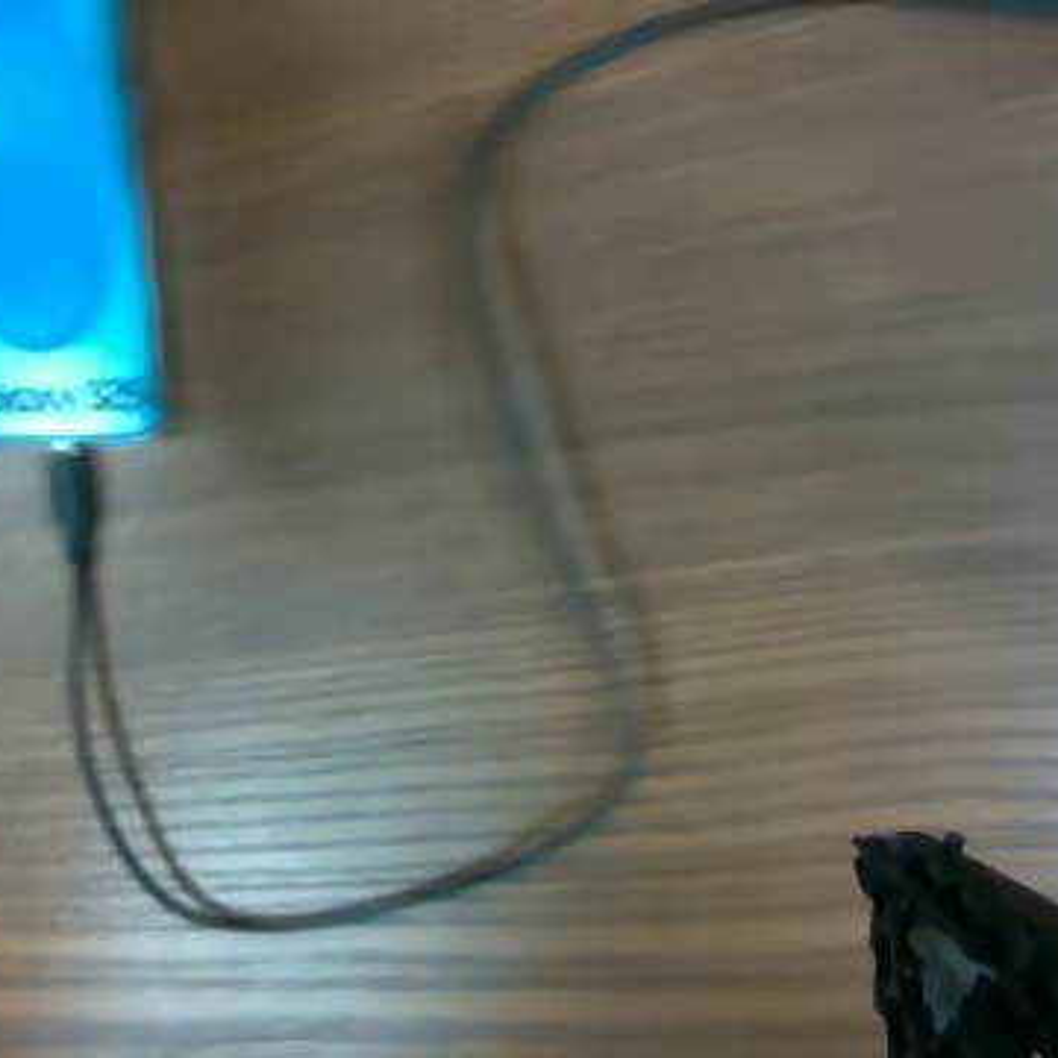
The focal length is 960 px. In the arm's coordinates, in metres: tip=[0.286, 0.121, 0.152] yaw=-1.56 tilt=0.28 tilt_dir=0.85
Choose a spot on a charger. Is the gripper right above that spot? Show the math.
Charger: pixel (580, 601)
Where the gripper would land: (551, 512)
Offset right in the image ≈ 0.008 m
Offset up in the image ≈ -0.024 m
Image right, in the arm's axes = (cos(yaw), sin(yaw)) = (cos(-1.56), sin(-1.56)) = (0.011, -1.000)
Image up, in the arm's axes = (-sin(yaw), cos(yaw)) = (1.000, 0.011)
Move = offset right · image right + offset up · image up = 0.008 · (0.011, -1.000) + (-0.024) · (1.000, 0.011) = (-0.024, -0.008) m
Goal = tip + move = (0.286, 0.121) + (-0.024, -0.008) = (0.262, 0.113) m
Distance to move = √((-0.024)² + (-0.008)²) = 0.025 m
Lined up (within 0.02 m)? 0.025 ≥ 0.02, so no
